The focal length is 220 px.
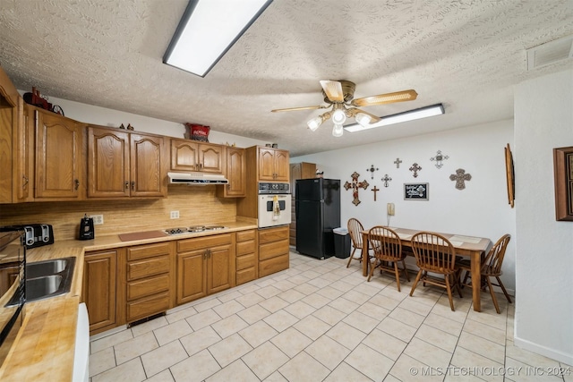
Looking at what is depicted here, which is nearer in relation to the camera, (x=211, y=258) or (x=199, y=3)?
(x=199, y=3)

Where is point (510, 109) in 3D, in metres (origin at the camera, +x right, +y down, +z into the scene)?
(2.65, -0.96, 2.62)

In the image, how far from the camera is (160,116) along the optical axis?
2.84 m

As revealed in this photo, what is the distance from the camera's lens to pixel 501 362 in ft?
5.85

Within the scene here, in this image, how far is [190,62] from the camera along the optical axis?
159 centimetres

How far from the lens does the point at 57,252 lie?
1.90 meters

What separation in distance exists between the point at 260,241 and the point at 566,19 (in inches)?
135

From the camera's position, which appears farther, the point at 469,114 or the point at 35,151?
the point at 469,114

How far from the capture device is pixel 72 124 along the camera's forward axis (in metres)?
2.13

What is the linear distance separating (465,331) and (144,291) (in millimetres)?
3274

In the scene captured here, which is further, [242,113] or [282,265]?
[282,265]

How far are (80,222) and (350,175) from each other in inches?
172

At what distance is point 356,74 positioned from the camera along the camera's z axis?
5.95ft

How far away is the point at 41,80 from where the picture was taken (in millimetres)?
1903

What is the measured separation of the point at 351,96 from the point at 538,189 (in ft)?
5.84

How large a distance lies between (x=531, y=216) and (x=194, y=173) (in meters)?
3.56

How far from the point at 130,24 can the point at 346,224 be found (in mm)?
4538

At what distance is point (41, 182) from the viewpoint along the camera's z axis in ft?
6.23

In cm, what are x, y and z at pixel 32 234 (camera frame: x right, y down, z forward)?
(-232, 40, 202)

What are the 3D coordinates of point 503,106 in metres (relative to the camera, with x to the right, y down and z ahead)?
(2.50, -0.97, 2.55)

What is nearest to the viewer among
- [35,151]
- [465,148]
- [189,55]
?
[189,55]

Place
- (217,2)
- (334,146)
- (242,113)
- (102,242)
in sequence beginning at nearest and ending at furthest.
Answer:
(217,2) → (102,242) → (242,113) → (334,146)

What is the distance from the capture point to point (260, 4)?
1067mm
